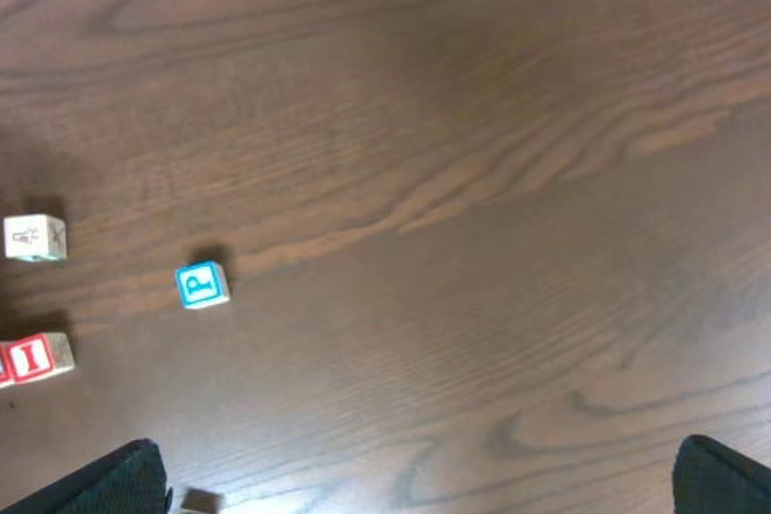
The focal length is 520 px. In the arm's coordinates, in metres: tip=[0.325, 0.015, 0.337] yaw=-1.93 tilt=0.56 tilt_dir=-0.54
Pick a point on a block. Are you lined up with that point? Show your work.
Block: pixel (36, 232)
Spot straight below the gripper: (367, 377)
Error right in the picture ≈ -0.252 m
Error up in the picture ≈ 0.110 m
Picture right, in the arm's axes = (cos(yaw), sin(yaw)) = (cos(-1.93), sin(-1.93)) = (-0.352, -0.936)
Picture up, in the arm's axes = (-sin(yaw), cos(yaw)) = (0.936, -0.352)
Move = error right * picture right + error up * picture up = -0.252 * (-0.352, -0.936) + 0.110 * (0.936, -0.352) = (0.192, 0.197) m
Target = tip + move = (0.325, 0.015) + (0.192, 0.197) = (0.517, 0.212) m
Distance to move = sqrt(0.192^2 + 0.197^2) = 0.275 m
Lined up (within 0.02 m)? 0.275 >= 0.02, so no
